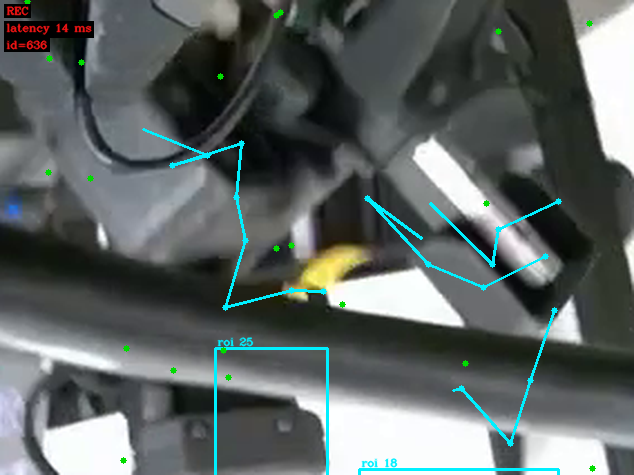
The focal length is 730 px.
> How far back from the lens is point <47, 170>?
About 3 ft
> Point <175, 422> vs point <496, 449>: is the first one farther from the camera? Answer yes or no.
No
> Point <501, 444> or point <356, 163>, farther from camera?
Point <501, 444>
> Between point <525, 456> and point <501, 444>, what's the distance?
About 1 ft
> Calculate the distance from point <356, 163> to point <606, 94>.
About 10 ft
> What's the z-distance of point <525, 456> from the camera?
About 10 ft
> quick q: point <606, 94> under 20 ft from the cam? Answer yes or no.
Yes
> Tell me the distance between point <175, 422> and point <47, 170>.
About 2 ft
